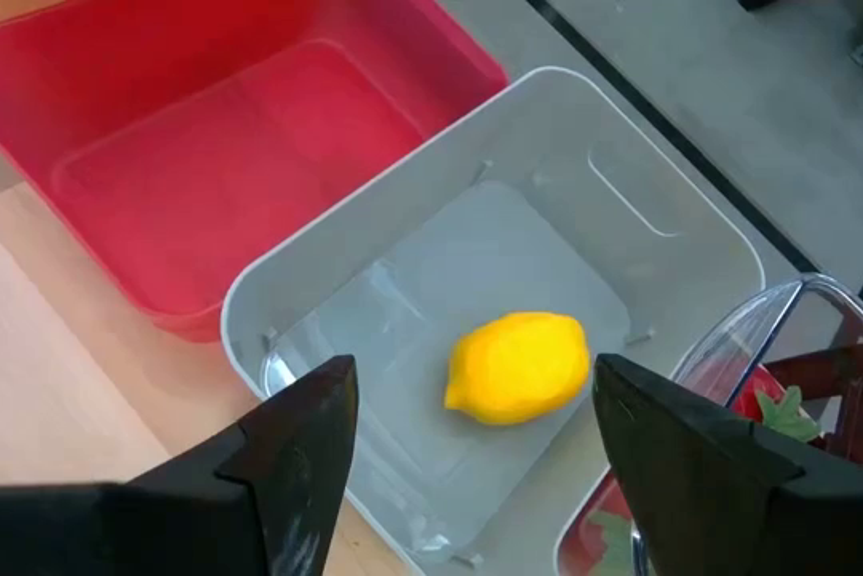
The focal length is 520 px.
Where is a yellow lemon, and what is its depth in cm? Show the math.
Location: (518, 368)
Endpoints: (517, 312), (517, 423)
Apparent span = 423 - 312 = 111 px
Physical span ≈ 4.7 cm
Distance = focal length · physical span / apparent span = 520 · 4.7 / 111 = 22.0 cm
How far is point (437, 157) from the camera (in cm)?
20.9
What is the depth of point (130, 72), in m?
0.225
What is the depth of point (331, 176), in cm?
26.9
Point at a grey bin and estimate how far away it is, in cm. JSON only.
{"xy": [389, 274], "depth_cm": 25.6}
